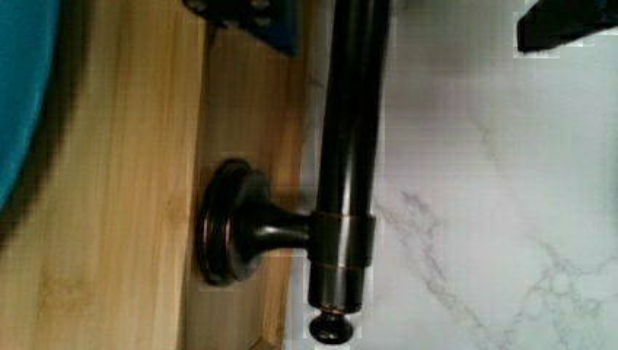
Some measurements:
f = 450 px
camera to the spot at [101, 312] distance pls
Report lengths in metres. That's 0.14 metres.
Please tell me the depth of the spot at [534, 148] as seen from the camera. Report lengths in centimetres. Maybe 23 centimetres.
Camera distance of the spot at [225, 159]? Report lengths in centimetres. Close to 17 centimetres.
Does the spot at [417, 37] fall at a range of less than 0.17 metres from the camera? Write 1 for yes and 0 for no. 0
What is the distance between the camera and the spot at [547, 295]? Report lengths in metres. That's 0.23 metres.
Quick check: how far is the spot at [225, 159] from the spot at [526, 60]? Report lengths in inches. Straight line: 7 inches.
